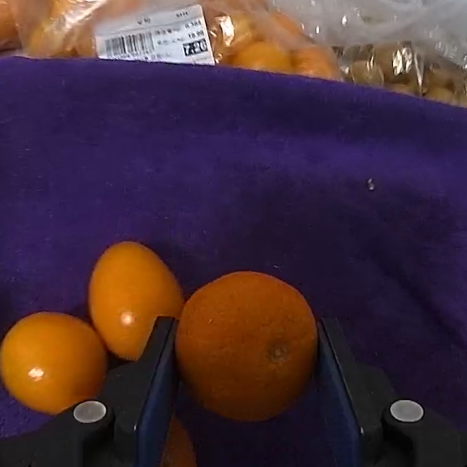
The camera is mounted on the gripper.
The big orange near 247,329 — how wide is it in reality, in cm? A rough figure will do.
4 centimeters.
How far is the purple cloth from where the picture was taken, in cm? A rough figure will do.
21 centimeters.
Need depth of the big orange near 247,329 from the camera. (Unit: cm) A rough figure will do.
10 centimeters.
